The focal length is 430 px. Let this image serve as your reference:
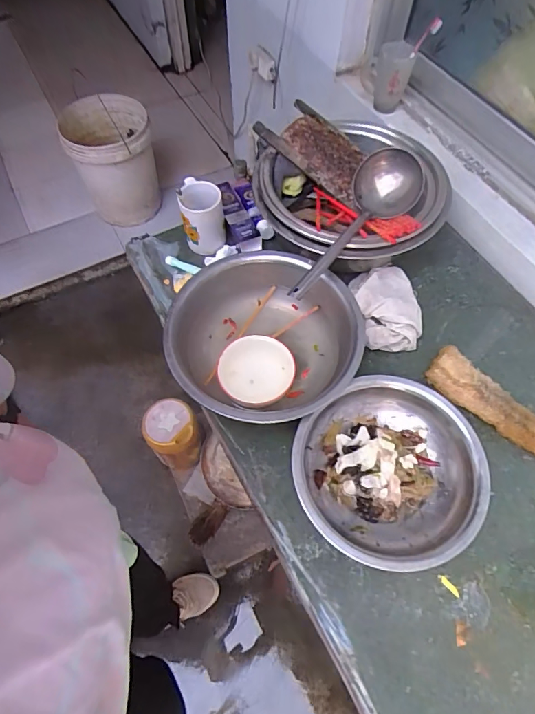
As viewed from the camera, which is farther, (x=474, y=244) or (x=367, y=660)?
(x=474, y=244)

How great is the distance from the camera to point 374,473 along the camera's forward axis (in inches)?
26.21

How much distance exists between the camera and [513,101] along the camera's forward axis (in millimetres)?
843

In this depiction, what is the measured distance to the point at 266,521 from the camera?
0.659 meters

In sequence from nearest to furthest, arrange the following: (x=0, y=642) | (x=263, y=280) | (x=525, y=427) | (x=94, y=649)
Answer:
(x=0, y=642) → (x=94, y=649) → (x=525, y=427) → (x=263, y=280)

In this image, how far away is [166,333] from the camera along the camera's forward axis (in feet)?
2.329

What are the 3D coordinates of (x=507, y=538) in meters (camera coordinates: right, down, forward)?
(0.356, 0.269, 0.636)

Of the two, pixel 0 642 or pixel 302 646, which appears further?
pixel 302 646

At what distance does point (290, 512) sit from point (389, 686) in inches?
9.64

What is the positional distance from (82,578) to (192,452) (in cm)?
83.5

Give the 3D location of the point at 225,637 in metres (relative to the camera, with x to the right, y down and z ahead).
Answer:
(-0.114, 0.755, 1.157)

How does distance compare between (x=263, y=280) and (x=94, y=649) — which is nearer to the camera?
(x=94, y=649)

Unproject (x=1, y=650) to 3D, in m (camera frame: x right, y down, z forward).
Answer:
(-0.135, 0.148, 0.217)

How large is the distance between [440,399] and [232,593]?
2.928 ft

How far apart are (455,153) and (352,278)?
1.299 ft

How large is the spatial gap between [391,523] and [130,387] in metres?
1.126

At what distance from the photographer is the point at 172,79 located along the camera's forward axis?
7.937 feet

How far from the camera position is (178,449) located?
3.386 ft

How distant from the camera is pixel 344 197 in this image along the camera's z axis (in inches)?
31.99

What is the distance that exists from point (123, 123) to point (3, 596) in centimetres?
181.4

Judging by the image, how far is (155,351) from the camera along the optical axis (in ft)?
5.201

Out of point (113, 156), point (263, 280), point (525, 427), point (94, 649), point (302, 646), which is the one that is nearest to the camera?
point (94, 649)

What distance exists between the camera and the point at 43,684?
0.760 ft
